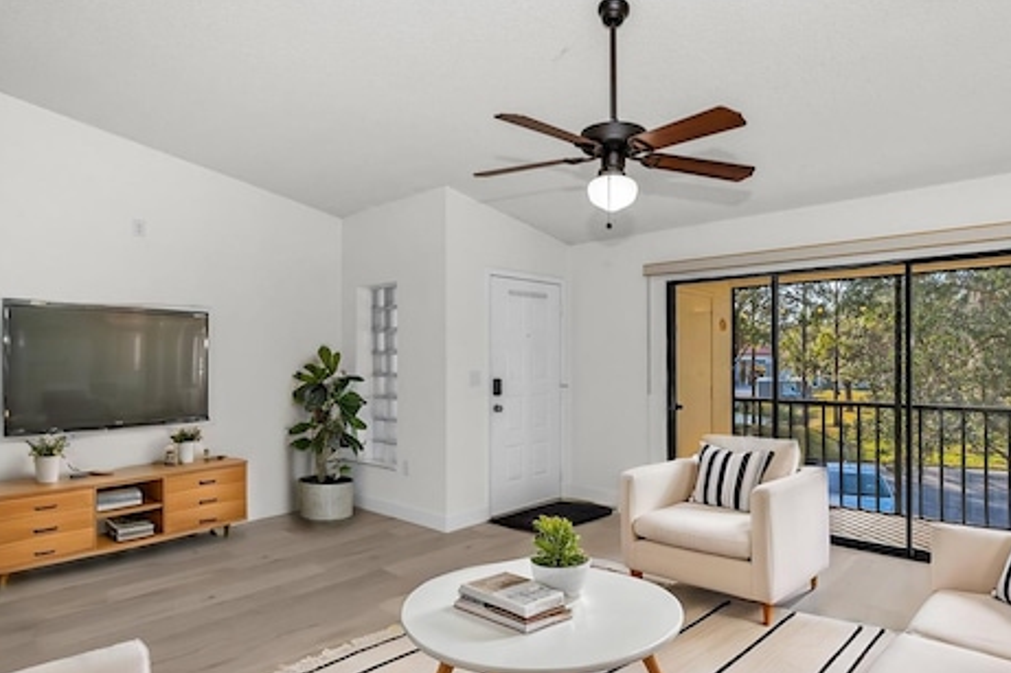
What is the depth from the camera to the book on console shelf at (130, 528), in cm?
425.4
